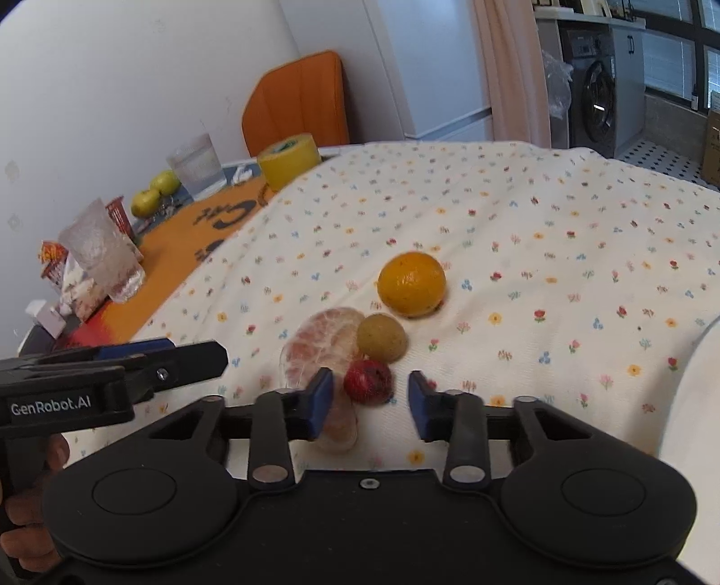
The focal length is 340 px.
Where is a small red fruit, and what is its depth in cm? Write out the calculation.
Location: (368, 378)
Opposite edges: (343, 382), (392, 382)
Size in pixels = 392 − 343 = 49 px
Physical size ≈ 2.4 cm
Depth = focal length × physical size / size in pixels = 340 × 2.4 / 49 = 16.7 cm
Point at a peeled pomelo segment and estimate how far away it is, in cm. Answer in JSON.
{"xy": [323, 342], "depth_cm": 18.6}
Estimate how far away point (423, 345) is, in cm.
18.4
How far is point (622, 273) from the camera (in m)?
0.168
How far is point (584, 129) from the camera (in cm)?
117.5
